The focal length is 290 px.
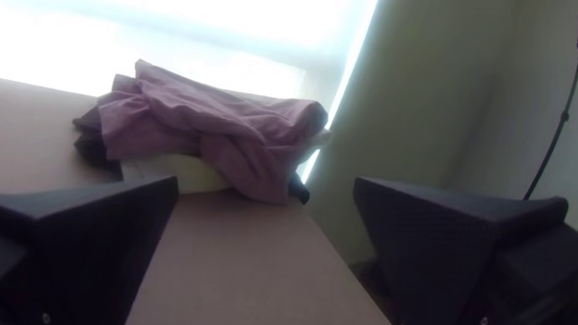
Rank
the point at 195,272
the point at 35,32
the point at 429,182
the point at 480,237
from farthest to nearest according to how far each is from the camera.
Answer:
the point at 429,182 > the point at 35,32 > the point at 195,272 > the point at 480,237

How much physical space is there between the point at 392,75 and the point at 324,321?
0.837 metres

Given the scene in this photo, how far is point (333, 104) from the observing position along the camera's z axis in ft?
2.753

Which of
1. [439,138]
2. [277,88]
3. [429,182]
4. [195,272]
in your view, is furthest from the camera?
[429,182]

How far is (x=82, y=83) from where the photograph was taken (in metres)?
0.507

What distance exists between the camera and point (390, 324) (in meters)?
0.246

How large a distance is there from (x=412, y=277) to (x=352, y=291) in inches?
9.13

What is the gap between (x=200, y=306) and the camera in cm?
20.7

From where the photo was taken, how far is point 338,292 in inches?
10.68

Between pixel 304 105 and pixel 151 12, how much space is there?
0.412 meters

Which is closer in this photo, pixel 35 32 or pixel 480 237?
pixel 480 237

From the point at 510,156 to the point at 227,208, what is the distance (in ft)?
4.518

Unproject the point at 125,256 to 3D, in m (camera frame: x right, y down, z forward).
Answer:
(-0.046, 0.029, 0.070)

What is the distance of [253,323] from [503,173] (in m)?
1.423

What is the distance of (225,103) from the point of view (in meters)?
0.368

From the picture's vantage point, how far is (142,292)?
19.2cm

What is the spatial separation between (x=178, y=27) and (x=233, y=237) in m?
0.490

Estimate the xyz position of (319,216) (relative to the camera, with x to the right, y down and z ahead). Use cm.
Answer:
(11.9, 21.0, 109.6)

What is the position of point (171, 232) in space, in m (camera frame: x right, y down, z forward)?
(-0.115, 0.074, 0.266)

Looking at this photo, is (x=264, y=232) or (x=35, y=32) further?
(x=35, y=32)

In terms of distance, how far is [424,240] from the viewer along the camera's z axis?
0.069 metres

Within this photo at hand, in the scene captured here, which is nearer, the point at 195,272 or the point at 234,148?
the point at 195,272

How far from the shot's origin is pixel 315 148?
42.4 centimetres
